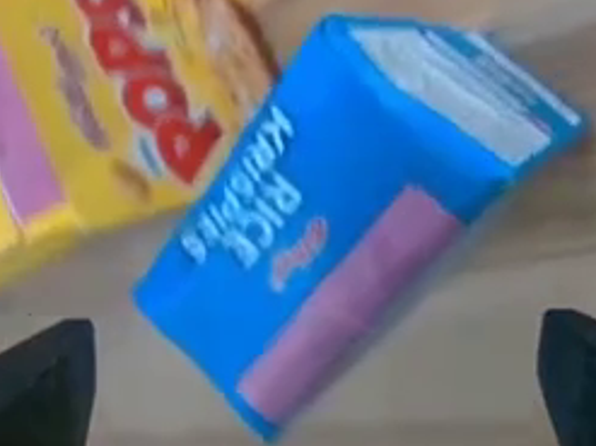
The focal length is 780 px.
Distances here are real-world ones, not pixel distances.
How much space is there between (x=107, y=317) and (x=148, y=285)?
7.10 inches

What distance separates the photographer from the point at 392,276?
134 mm

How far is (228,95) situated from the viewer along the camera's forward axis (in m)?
0.23

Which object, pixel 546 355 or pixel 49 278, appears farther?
pixel 49 278

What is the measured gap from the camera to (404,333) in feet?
0.88

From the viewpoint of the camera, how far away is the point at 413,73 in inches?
5.51

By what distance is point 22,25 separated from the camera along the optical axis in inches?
6.79

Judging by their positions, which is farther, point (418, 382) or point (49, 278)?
point (49, 278)

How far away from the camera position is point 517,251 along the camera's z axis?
24.7 cm

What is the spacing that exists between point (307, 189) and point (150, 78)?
0.09 m

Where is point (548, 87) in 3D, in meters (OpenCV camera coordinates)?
(0.073, -0.040, 0.233)

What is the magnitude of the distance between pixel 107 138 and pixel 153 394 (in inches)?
6.63

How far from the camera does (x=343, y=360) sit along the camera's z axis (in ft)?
0.47

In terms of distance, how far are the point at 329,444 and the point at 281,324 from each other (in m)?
0.16

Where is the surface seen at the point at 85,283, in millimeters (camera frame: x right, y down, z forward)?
(-90, 26, 327)

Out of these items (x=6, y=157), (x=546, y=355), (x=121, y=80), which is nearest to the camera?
(x=546, y=355)

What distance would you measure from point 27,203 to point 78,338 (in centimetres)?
7.5

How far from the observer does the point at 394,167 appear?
5.10 inches

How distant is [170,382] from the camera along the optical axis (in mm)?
317

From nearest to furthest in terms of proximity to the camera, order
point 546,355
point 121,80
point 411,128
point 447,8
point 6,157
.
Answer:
point 546,355 → point 411,128 → point 6,157 → point 121,80 → point 447,8

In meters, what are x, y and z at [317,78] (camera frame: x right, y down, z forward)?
(0.003, -0.025, 0.133)

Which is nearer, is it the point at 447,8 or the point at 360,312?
the point at 360,312

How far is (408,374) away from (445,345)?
0.68 inches
